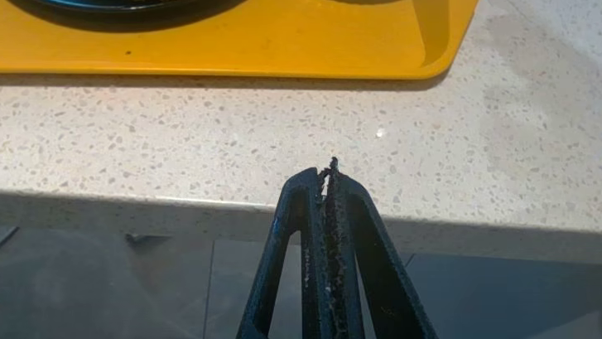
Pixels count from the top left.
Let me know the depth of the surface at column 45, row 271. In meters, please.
1.097 m.

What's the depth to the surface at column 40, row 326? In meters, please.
Roughly 1.027 m.

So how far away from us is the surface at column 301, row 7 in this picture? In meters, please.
0.354 m or so.

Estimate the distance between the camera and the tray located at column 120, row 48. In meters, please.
Close to 0.315 m.

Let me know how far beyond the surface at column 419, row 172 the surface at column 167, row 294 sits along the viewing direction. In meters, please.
0.810 m.

